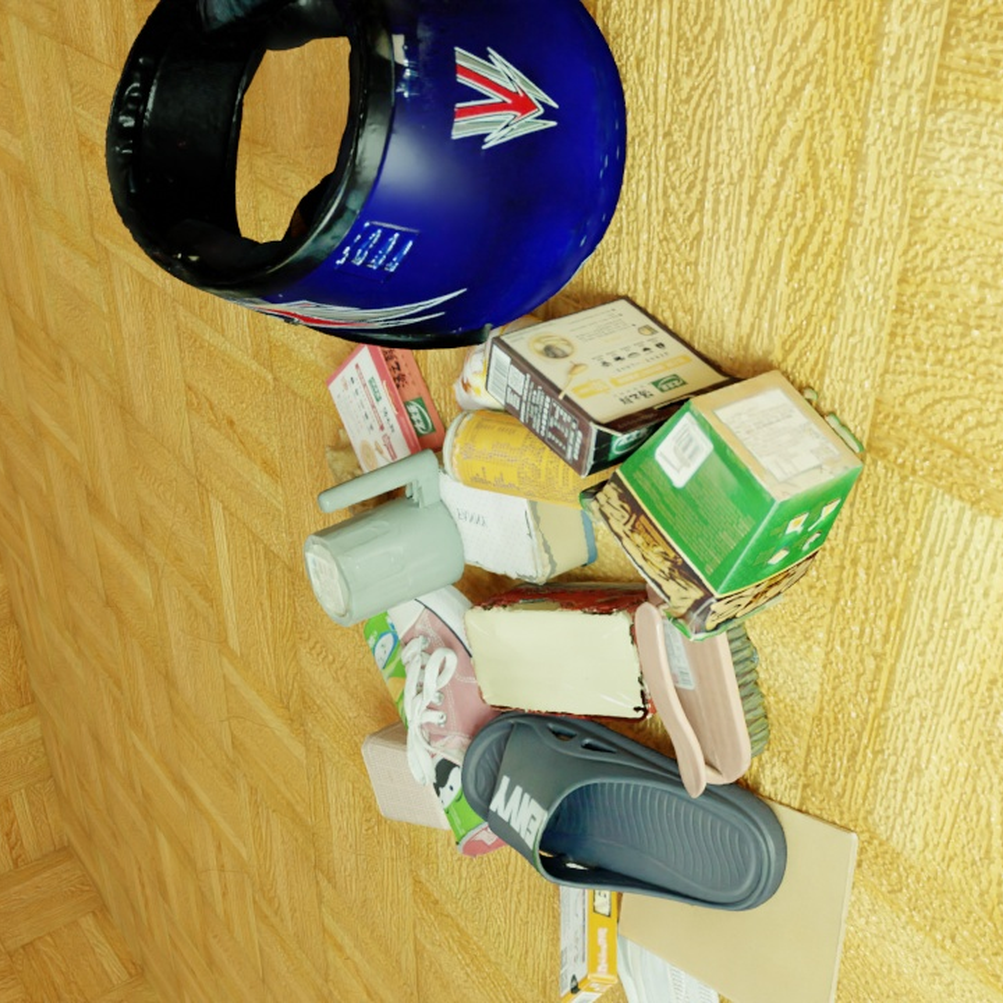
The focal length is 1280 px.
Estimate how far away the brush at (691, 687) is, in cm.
85.2
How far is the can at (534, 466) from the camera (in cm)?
88.7
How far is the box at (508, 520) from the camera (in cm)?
100.4
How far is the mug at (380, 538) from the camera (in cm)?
101.2
